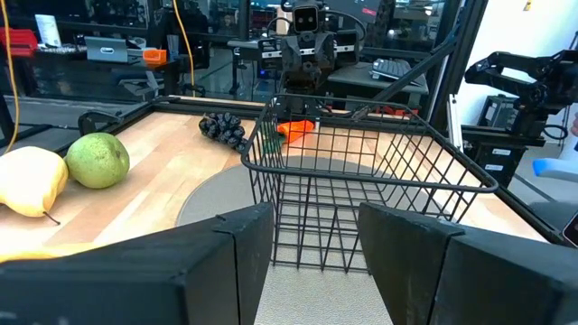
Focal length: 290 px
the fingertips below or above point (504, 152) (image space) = below
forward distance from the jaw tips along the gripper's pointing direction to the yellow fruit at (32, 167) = 241 mm
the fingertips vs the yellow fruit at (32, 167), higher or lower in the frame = lower
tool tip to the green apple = 409 mm
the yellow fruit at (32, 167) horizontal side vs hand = left
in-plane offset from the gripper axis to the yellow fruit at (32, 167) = left: 334 mm and down: 69 mm
